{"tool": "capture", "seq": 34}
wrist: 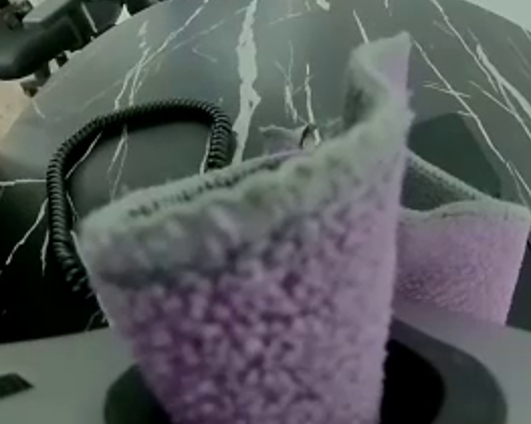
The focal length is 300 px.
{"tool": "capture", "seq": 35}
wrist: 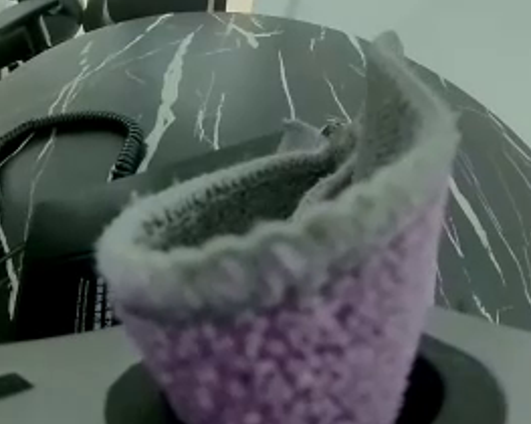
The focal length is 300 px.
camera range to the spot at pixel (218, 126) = 0.31 m
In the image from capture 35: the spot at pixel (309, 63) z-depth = 0.42 m
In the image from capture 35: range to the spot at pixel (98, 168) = 0.25 m
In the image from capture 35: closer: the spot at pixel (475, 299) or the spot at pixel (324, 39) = the spot at pixel (475, 299)
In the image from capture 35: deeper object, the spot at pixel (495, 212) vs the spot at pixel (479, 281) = the spot at pixel (495, 212)
